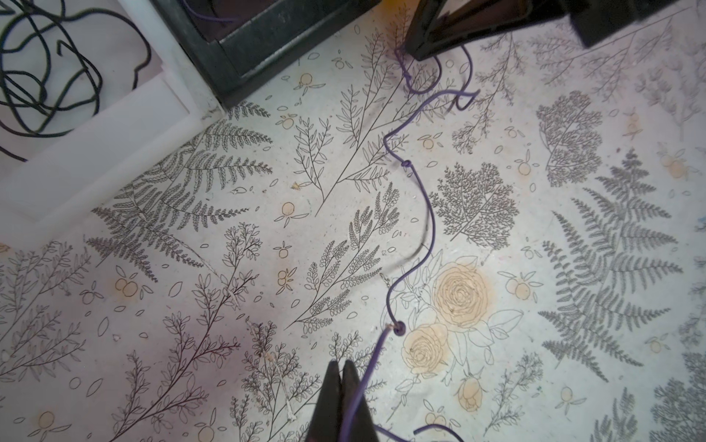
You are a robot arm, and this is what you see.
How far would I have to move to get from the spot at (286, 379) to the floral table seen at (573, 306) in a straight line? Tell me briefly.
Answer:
Estimated: 190 mm.
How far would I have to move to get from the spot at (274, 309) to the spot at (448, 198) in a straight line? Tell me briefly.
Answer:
Estimated: 131 mm.
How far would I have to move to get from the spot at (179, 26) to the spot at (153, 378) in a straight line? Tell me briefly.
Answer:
Estimated: 174 mm.
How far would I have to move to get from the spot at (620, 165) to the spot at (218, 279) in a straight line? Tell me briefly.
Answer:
Estimated: 285 mm.
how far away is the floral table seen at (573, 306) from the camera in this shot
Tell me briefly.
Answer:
163 mm or so.
